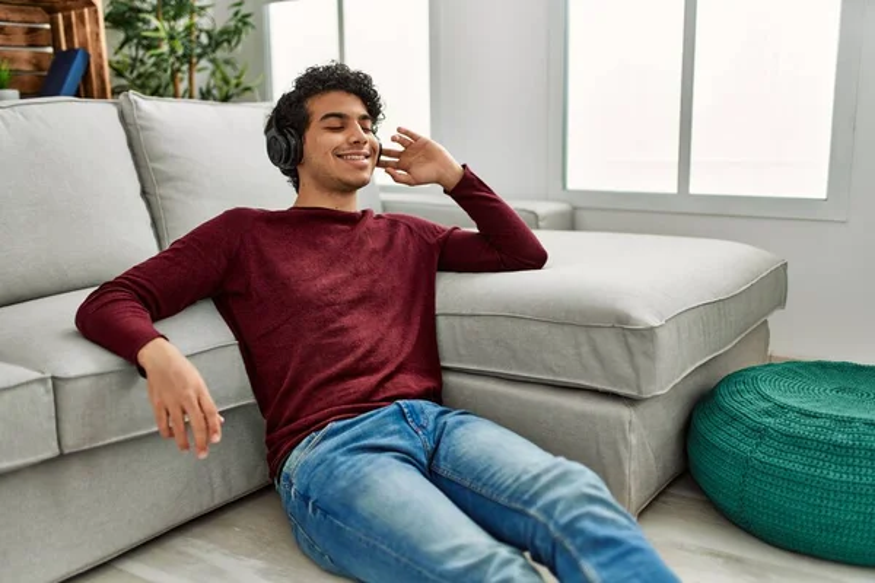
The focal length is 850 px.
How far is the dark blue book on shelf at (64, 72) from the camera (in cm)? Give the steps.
Opposite edges: (76, 48), (56, 96)
True size ≈ 19.3 cm
Size in pixels = √((76 − 56)² + (96 − 48)²) = 52 px
Distance from the camera = focal length × true size / size in pixels = 850 × 19.3 / 52 = 315.5 cm
